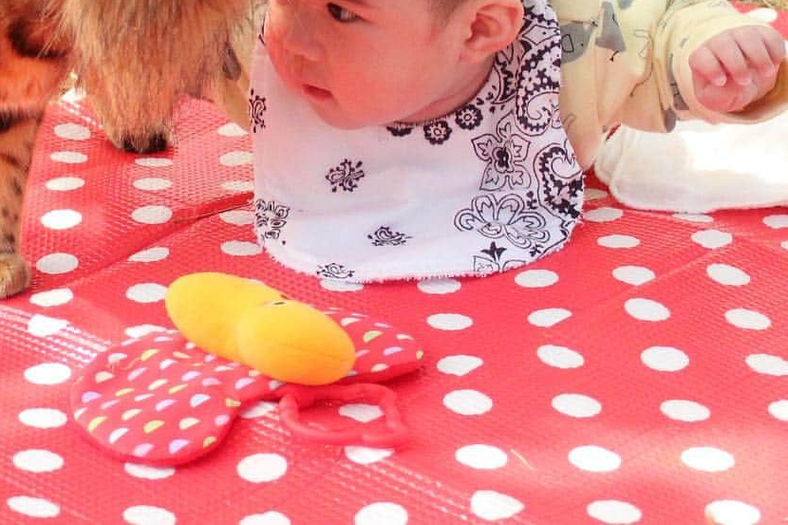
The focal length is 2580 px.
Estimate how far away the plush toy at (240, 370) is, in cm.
121.7
